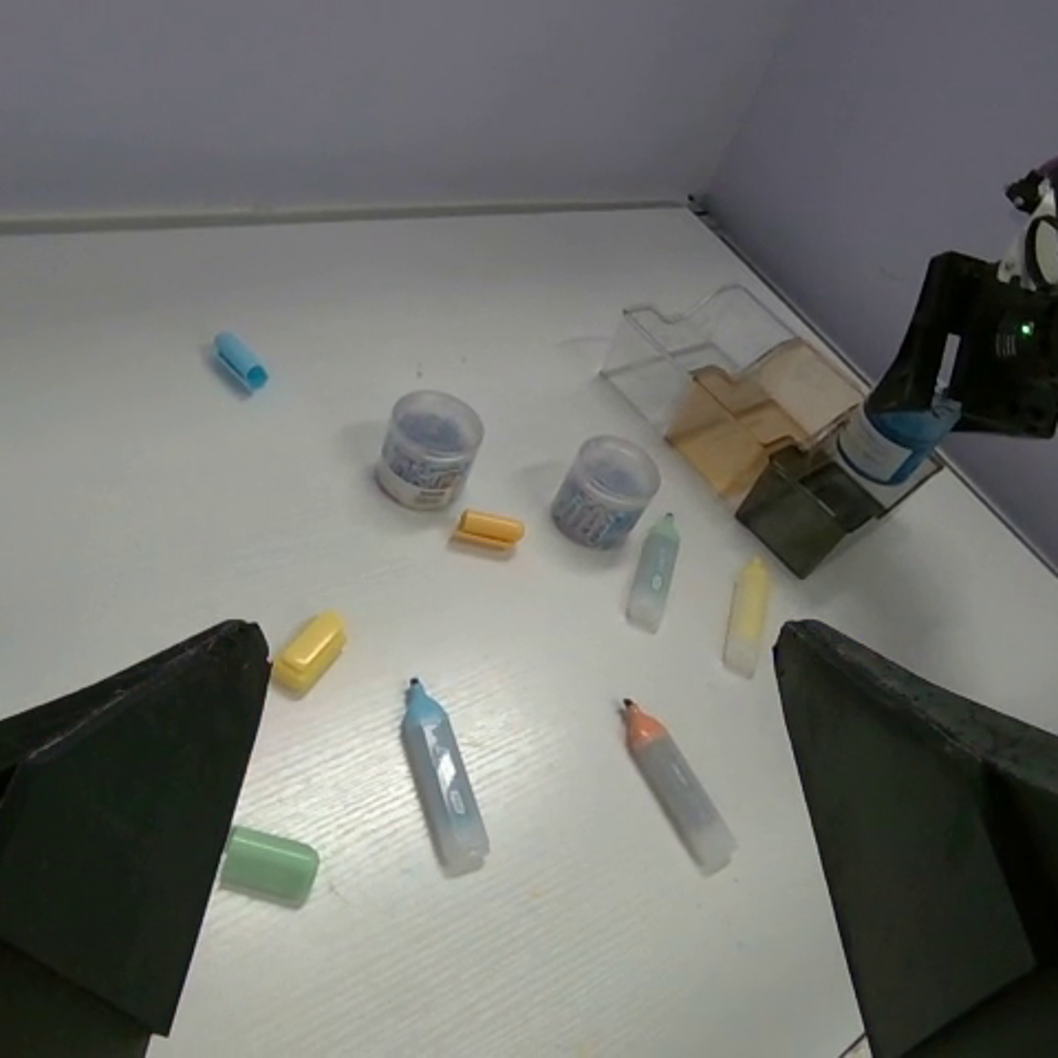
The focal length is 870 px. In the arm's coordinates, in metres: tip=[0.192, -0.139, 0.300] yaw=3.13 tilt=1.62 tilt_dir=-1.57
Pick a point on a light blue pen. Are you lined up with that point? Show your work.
Light blue pen: pixel (430, 748)
Spot straight below the gripper: (315, 1030)
Error right in the image ≈ 0.034 m
Error up in the image ≈ 0.130 m
Image right, in the arm's axes = (cos(yaw), sin(yaw)) = (cos(3.13), sin(3.13)) = (-1.000, 0.012)
Image up, in the arm's axes = (-sin(yaw), cos(yaw)) = (-0.012, -1.000)
Move = error right · image right + error up · image up = 0.034 · (-1.000, 0.012) + 0.130 · (-0.012, -1.000) = (-0.036, -0.130) m
Goal = tip + move = (0.192, -0.139) + (-0.036, -0.130) = (0.156, -0.269) m
Distance to move = √((-0.036)² + (-0.130)²) = 0.135 m
Lined up (within 0.02 m)? 0.135 ≥ 0.02, so no
